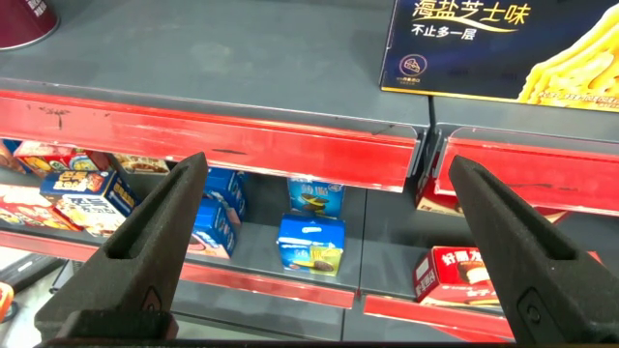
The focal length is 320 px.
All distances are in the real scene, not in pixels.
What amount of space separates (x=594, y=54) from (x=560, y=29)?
28 millimetres

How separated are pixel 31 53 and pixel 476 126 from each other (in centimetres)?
34.8

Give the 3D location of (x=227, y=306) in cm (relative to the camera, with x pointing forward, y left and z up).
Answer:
(72.4, 18.3, -30.8)

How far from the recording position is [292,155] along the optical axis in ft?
0.731

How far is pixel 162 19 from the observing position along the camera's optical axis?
11.12 inches

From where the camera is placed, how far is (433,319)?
0.538 metres

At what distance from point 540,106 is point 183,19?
29.2 centimetres

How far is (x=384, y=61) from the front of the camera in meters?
0.204

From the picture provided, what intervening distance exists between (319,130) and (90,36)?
0.225 metres

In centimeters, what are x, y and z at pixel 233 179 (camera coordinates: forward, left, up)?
(54.7, 12.8, -1.1)

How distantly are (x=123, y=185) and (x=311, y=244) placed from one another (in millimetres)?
343

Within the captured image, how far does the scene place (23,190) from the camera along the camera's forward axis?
0.559 meters

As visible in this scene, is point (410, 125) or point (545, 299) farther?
point (410, 125)

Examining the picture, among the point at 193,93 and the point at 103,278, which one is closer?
the point at 103,278

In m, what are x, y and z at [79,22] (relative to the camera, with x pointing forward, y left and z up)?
(0.284, 0.206, 0.137)

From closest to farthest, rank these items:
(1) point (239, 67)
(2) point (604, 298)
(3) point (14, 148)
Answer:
(2) point (604, 298)
(1) point (239, 67)
(3) point (14, 148)

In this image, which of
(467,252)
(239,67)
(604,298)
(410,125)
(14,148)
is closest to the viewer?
(604,298)

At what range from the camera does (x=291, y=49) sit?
0.252 m

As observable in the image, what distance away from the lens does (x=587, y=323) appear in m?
0.062

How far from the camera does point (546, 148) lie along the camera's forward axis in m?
0.197

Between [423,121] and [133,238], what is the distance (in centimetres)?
18.0

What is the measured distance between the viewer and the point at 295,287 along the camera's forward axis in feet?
1.865

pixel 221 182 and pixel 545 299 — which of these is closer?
pixel 545 299
